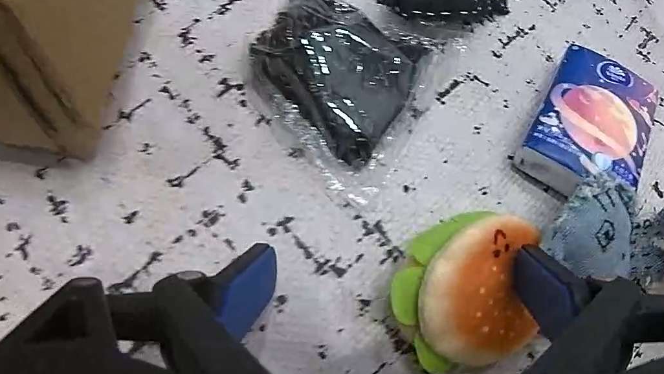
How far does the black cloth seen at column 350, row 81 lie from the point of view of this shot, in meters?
0.176 m from the camera.

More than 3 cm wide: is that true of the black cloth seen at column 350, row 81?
Yes.

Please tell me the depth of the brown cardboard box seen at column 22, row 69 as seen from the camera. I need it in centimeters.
Roughly 9.7 cm from the viewpoint.

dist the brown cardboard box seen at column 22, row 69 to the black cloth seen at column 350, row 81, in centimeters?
I get 11.3 cm.

